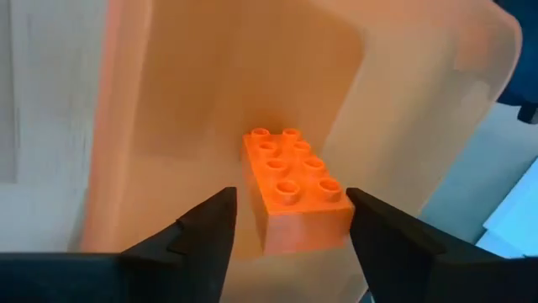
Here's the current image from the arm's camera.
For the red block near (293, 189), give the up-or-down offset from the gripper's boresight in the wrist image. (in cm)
Up: 1 centimetre.
